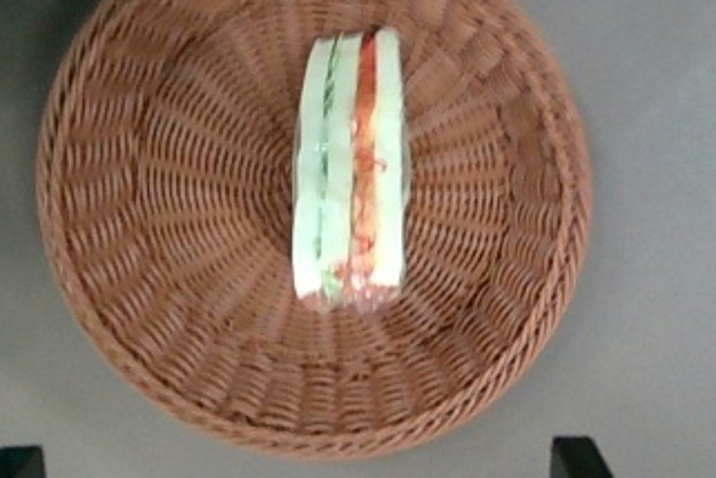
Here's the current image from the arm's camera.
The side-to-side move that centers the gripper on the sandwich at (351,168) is 0.7 inches left.
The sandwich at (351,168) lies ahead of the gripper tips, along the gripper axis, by 9.8 inches.
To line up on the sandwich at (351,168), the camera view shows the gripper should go up.
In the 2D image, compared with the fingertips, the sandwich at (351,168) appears higher.
